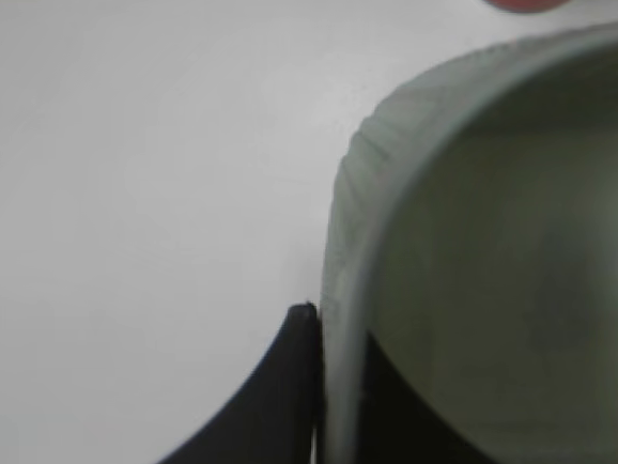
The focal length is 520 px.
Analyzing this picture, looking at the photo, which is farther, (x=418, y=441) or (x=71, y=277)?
(x=71, y=277)

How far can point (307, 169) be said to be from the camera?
24.3cm

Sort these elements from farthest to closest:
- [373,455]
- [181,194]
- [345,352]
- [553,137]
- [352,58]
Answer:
[181,194] → [352,58] → [553,137] → [345,352] → [373,455]

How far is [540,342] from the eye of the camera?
0.17 m

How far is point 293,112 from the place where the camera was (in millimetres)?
242

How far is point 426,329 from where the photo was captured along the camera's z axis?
6.62 inches

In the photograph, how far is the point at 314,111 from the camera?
24.0cm

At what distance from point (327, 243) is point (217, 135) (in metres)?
0.07

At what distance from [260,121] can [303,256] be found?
2.63 inches

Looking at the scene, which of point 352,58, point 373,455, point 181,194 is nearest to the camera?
point 373,455

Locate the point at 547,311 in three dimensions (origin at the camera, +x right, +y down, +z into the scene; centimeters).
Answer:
(7.8, 2.6, 17.3)

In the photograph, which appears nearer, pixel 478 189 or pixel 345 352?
pixel 345 352

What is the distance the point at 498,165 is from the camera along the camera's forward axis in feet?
0.56

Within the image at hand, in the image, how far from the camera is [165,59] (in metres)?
0.25

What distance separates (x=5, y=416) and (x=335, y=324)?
25.9cm

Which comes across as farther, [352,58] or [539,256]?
[352,58]

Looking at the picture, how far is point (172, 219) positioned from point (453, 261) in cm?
14.6

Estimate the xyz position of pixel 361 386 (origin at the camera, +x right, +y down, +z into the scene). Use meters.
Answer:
(0.008, 0.025, 0.085)

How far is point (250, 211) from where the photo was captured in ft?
0.82

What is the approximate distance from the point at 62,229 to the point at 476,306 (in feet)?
0.69

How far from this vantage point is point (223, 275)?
10.08 inches

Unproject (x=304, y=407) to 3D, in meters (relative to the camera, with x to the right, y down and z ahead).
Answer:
(-0.001, 0.027, 0.084)

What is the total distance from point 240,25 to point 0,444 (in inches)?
9.99
